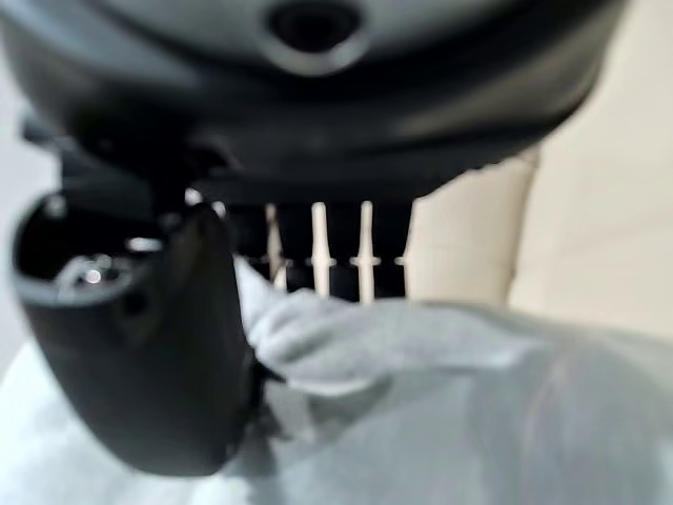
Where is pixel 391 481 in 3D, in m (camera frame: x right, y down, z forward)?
(0.016, 0.063, 0.092)

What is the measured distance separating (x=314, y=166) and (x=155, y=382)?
5.7 cm

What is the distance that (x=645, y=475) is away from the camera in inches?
3.45

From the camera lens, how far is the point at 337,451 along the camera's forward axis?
9.6cm

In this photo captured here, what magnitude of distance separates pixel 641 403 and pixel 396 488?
0.276 feet

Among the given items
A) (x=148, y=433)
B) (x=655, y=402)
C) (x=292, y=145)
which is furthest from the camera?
(x=655, y=402)

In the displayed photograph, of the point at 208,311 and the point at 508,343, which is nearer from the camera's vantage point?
the point at 208,311

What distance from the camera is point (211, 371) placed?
0.257 feet

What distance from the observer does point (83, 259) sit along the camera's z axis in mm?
63

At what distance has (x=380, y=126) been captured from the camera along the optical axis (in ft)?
0.168

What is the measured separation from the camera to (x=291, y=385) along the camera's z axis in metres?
0.104

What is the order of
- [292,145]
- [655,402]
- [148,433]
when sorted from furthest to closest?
[655,402]
[148,433]
[292,145]

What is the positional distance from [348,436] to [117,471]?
0.088 meters

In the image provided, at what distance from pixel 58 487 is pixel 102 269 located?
11.7 cm

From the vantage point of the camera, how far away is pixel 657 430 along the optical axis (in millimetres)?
94

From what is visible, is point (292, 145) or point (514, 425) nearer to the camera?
point (292, 145)

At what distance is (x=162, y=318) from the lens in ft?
0.209

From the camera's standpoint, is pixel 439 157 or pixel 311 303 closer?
pixel 439 157

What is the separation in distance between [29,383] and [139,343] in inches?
4.87

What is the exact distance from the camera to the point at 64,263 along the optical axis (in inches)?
2.48

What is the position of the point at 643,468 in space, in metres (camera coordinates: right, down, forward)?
(0.088, 0.059, 0.088)

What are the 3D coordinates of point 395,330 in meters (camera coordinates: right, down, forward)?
(0.021, 0.023, 0.108)

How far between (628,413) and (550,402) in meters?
0.025
